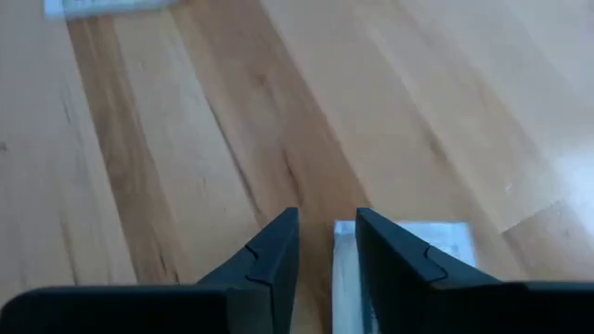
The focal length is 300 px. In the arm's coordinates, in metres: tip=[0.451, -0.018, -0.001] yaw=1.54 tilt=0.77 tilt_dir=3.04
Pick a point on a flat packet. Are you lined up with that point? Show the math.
Flat packet: pixel (345, 250)
Spot straight below the gripper: (329, 223)
Gap right in the picture ≈ 0.006 m
Gap up in the picture ≈ -0.010 m
Picture right, in the arm's axes = (cos(yaw), sin(yaw)) = (cos(1.54), sin(1.54)) = (0.031, 1.000)
Picture up, in the arm's axes = (-sin(yaw), cos(yaw)) = (-1.000, 0.031)
Move = gap right × picture right + gap up × picture up = 0.006 × (0.031, 1.000) + (-0.010) × (-1.000, 0.031) = (0.010, 0.006) m
New position = tip + move = (0.451, -0.018) + (0.010, 0.006) = (0.461, -0.012) m
Distance to move = √(0.010² + 0.006²) = 0.012 m
Lined up (within 0.02 m)? 0.012 < 0.02, so yes
